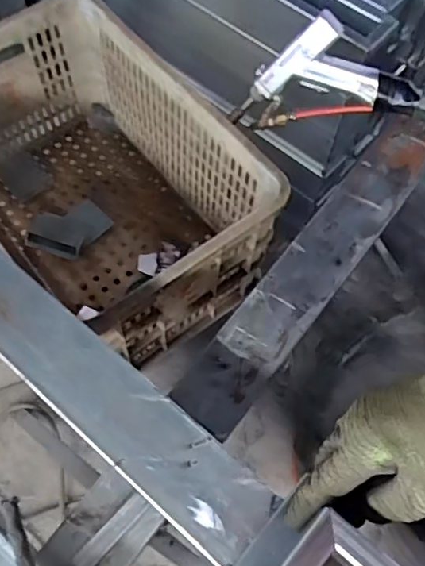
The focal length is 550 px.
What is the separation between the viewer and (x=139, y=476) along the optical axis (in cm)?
47.5

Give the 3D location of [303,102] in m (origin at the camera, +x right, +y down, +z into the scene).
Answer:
(0.134, -0.266, 0.834)

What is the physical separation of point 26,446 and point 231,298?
0.60 m

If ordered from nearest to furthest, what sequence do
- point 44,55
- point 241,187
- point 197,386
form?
point 197,386, point 241,187, point 44,55

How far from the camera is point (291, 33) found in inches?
36.10

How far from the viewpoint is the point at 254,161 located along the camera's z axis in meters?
0.77

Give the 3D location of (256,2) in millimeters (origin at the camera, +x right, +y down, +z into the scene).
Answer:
(69, -452, 918)

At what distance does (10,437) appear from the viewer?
118.0 cm

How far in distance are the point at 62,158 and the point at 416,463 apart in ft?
2.93

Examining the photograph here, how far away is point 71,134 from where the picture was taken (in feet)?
3.52

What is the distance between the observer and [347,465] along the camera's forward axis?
1.241 ft

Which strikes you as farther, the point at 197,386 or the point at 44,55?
the point at 44,55

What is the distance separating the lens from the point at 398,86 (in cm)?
77.1

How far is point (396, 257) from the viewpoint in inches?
57.41

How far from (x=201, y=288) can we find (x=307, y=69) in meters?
0.34

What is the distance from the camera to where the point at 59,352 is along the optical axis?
516 millimetres

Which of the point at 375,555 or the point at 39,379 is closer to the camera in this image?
the point at 375,555

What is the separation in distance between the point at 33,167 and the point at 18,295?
1.890 feet

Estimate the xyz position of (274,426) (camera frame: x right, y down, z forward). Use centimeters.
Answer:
(13.6, 31.9, 121.5)

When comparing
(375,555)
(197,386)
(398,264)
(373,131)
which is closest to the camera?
(375,555)

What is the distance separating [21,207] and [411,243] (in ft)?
3.29

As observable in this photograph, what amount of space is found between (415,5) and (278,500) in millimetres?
808

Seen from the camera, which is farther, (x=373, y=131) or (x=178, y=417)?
(x=373, y=131)
